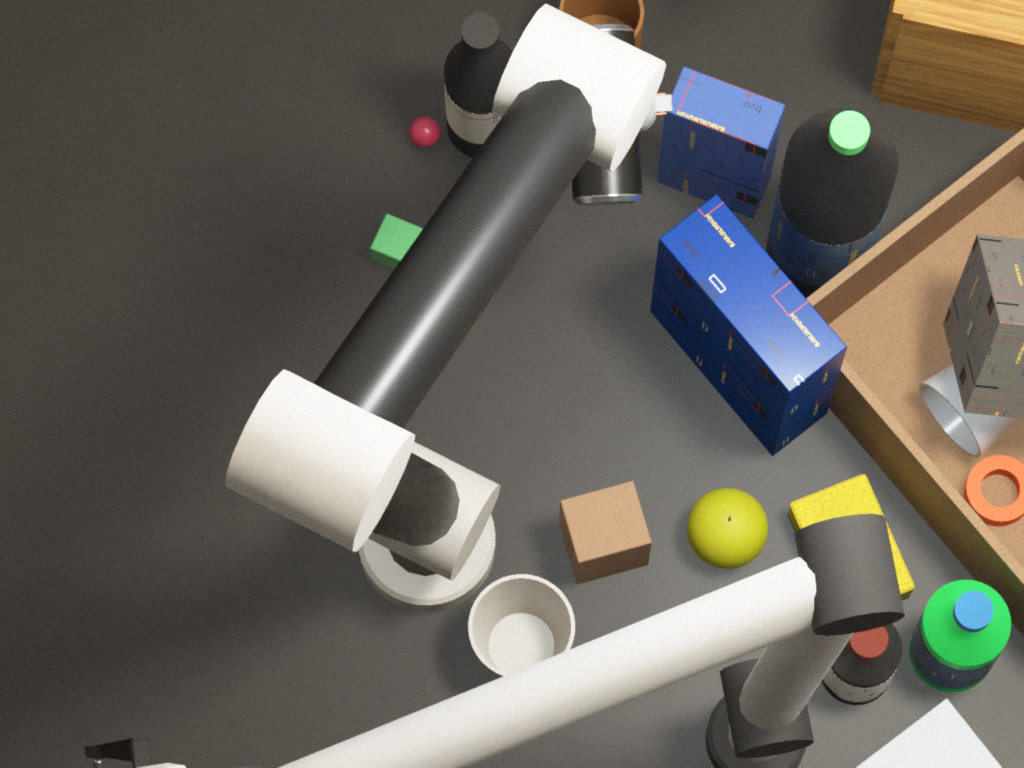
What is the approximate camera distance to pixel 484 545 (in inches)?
126.42

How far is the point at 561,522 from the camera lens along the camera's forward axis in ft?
10.567

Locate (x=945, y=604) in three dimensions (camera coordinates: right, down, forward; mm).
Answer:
(338, 172, 3099)

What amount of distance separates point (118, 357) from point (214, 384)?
83mm

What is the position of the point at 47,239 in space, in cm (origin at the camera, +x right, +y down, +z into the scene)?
(-38.7, -12.0, 331.4)

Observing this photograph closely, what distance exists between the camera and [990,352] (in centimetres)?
309.2

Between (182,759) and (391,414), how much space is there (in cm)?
74.0

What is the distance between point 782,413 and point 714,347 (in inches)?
3.50

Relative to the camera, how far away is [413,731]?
2.654 meters

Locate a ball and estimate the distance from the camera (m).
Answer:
(424, 132), 3.312 m

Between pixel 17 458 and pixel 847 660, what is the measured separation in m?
0.703

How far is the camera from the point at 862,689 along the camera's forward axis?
3.146 m

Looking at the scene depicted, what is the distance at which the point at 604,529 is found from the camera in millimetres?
3165

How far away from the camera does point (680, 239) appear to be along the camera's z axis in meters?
3.098

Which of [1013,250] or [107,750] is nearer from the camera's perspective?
[107,750]

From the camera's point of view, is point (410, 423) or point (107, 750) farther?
point (410, 423)

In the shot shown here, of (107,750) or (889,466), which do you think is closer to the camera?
(107,750)

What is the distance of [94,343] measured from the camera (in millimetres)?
3291
